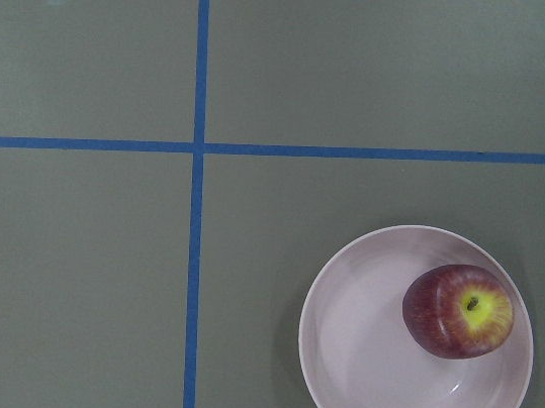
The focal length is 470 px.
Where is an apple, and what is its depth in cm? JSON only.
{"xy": [457, 311], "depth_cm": 35.4}
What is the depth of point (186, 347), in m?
0.418
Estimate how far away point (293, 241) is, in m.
0.433
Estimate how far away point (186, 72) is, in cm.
45.1
